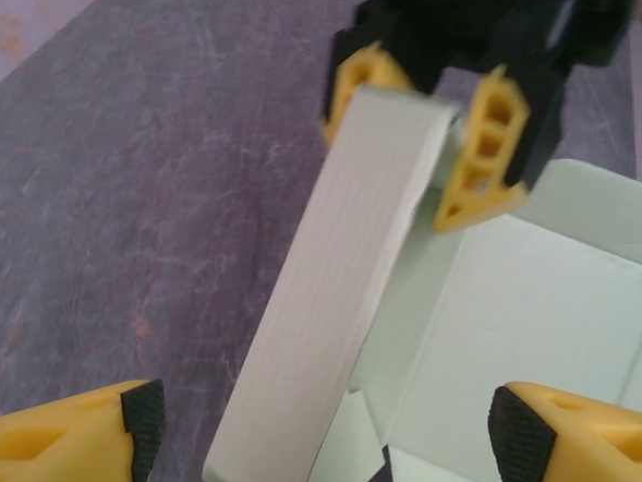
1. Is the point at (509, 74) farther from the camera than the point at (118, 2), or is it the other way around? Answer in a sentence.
Given the point at (509, 74) and the point at (118, 2), the farther one from the lens is the point at (118, 2).
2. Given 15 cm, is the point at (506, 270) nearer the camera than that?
no
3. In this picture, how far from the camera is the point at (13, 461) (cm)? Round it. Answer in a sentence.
The point at (13, 461) lies at roughly 6 cm from the camera.
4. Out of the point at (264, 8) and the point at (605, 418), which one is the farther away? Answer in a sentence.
In this photo, of the point at (264, 8) and the point at (605, 418), the more distant one is the point at (264, 8).
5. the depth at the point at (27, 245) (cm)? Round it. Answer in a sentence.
The distance between the lens and the point at (27, 245) is 38 cm.
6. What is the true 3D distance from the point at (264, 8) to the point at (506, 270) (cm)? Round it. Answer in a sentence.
The 3D distance between the point at (264, 8) and the point at (506, 270) comes to 51 cm.
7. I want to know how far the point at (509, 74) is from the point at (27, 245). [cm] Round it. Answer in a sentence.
distance from the point at (509, 74) to the point at (27, 245) is roughly 41 cm
